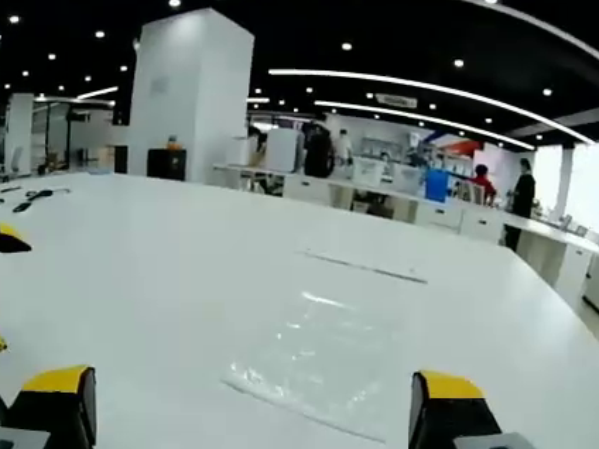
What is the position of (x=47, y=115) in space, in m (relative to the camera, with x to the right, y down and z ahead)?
(-4.939, -2.308, 4.093)

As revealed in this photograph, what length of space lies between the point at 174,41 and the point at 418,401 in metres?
3.374

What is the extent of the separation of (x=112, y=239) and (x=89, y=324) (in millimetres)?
323

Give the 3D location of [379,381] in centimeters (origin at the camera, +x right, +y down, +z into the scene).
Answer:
(9.1, 16.6, 28.0)

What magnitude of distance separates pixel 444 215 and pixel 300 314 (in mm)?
2287

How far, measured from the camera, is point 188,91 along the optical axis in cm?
254.1

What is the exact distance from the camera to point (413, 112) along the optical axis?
229.67 inches

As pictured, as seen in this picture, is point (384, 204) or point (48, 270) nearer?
point (48, 270)

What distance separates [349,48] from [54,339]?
4719mm

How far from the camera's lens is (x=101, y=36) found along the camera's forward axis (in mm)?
2746

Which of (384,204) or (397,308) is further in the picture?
(384,204)

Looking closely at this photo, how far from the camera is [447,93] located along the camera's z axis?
5171mm

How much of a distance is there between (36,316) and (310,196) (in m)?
2.360

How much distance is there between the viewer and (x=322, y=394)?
10.05 inches

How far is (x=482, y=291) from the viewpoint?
566 mm

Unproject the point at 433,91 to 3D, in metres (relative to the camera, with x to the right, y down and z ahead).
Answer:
(2.793, -2.658, 5.191)

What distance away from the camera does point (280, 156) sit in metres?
2.623

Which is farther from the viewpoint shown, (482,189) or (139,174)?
(482,189)

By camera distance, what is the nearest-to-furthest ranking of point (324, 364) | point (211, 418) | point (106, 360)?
point (211, 418)
point (106, 360)
point (324, 364)

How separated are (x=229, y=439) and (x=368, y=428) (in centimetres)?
12.1

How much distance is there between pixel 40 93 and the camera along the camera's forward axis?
3.941 meters

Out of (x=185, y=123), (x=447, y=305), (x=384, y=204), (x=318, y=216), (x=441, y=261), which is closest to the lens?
(x=447, y=305)

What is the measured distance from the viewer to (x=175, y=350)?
10.88 inches
